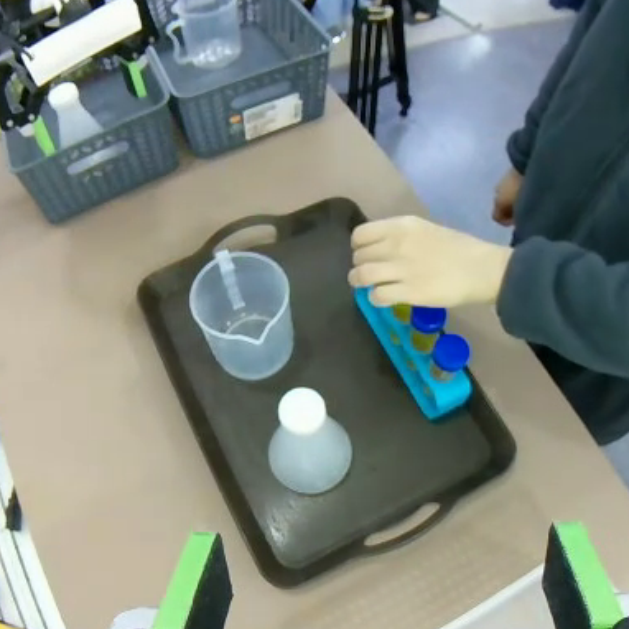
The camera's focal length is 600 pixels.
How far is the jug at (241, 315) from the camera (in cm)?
61.0
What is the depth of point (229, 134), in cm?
75.2
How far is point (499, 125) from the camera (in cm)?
212.6
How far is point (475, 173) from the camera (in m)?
2.015
